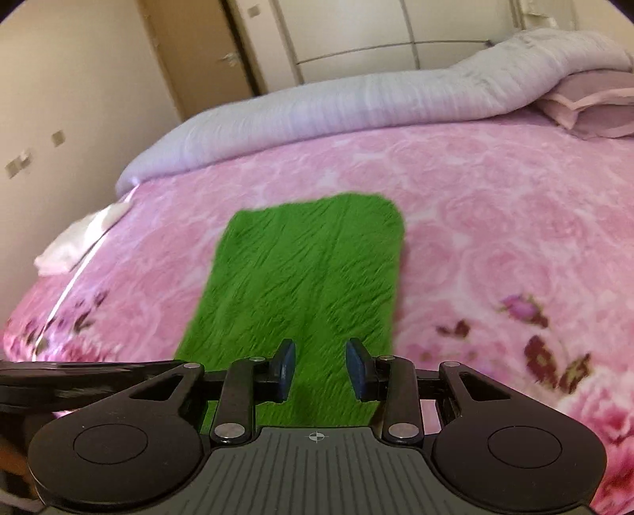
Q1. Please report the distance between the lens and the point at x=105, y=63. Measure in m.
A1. Maybe 1.314 metres.

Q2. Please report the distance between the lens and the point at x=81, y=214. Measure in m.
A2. Maybe 1.453 metres.

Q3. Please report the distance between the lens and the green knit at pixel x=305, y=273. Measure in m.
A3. Maybe 0.241 metres.

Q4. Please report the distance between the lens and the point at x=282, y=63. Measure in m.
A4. Maybe 1.771 metres.

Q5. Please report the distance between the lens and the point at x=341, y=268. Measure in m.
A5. Maybe 0.238 metres.

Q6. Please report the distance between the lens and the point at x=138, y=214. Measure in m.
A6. Maybe 0.742 metres.

